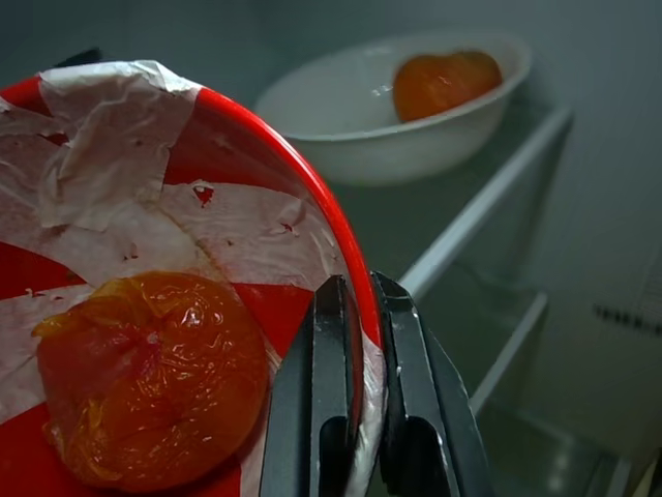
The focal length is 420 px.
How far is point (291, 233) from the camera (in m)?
0.119
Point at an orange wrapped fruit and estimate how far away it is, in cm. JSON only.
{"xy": [149, 388], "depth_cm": 11.4}
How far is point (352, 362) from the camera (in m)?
0.076
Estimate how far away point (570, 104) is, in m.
0.280
